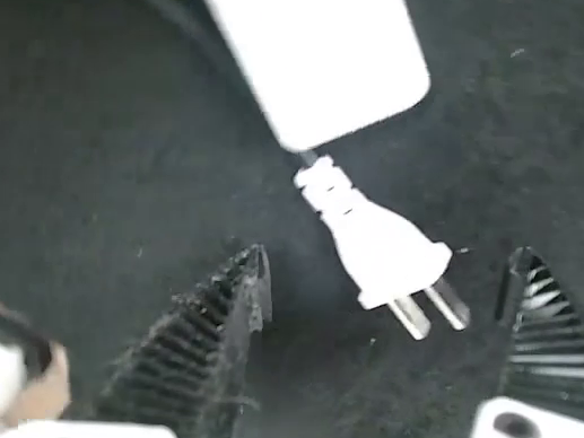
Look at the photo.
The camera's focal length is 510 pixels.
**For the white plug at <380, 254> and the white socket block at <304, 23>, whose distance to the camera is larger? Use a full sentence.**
From the camera's viewpoint, the farther of the white plug at <380, 254> and the white socket block at <304, 23> is the white plug.

